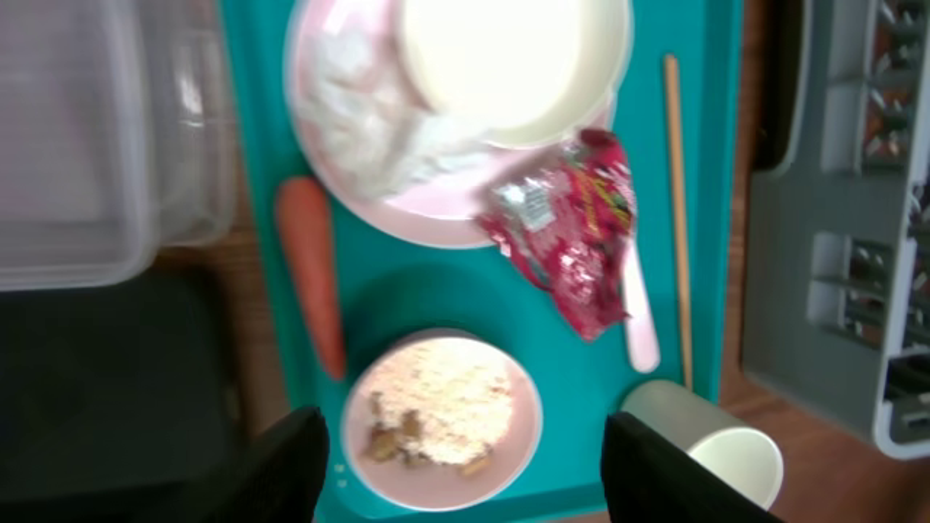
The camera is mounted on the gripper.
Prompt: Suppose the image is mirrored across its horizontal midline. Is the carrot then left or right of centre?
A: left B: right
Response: A: left

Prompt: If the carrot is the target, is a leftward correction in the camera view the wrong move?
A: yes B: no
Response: B: no

